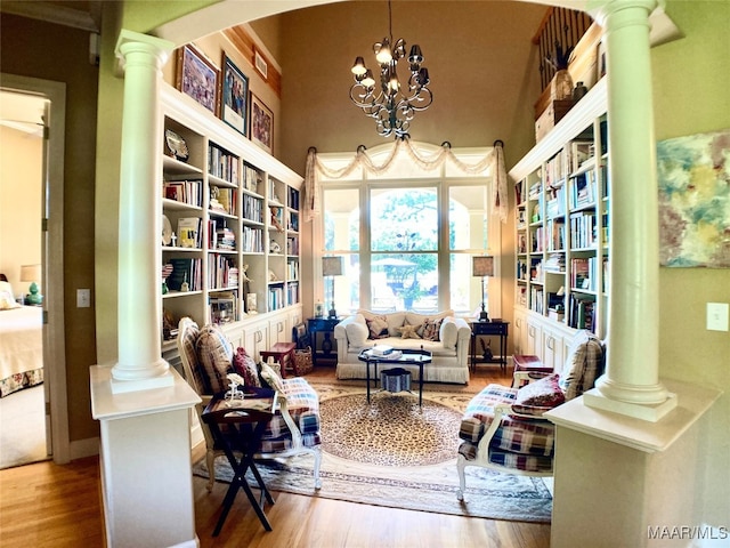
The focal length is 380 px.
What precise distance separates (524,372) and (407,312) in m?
2.28

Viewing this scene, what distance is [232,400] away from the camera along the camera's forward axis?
85.3 inches

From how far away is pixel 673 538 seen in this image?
5.16 ft

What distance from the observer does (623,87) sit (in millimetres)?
1551

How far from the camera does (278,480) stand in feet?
8.13

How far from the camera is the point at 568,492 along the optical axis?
1.59 meters

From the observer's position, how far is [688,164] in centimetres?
172

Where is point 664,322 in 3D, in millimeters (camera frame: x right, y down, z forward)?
(1401, 227, 1795)

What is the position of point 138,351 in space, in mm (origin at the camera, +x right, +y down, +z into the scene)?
(-1118, 380, 1895)

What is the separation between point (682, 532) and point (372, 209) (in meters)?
4.81

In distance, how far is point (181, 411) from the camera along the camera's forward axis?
173 cm

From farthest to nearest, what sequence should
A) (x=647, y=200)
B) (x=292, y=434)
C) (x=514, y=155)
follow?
(x=514, y=155) > (x=292, y=434) > (x=647, y=200)

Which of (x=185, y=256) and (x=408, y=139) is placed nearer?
(x=185, y=256)

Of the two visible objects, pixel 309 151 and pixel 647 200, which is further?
pixel 309 151

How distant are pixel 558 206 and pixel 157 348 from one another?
3599 millimetres

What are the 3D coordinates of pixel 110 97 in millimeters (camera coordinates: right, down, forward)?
(-1534, -1060, 2309)

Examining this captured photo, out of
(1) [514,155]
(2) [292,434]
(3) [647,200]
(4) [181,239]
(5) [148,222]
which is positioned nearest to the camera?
(3) [647,200]

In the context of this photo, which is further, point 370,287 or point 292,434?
point 370,287

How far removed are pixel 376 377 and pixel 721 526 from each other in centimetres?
317

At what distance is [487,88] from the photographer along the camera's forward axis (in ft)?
17.7

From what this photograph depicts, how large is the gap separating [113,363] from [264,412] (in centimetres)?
105

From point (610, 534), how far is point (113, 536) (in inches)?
80.8

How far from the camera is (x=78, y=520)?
214cm
